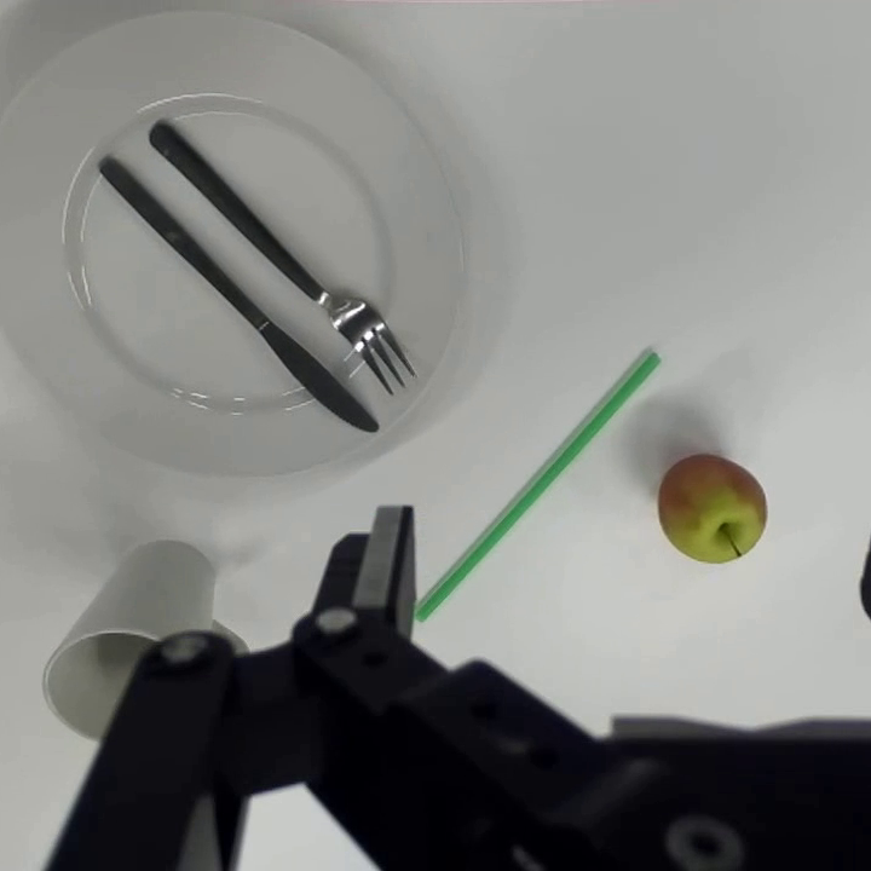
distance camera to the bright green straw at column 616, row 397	53.4 cm
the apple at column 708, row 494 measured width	6.6 cm
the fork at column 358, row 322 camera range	48.0 cm
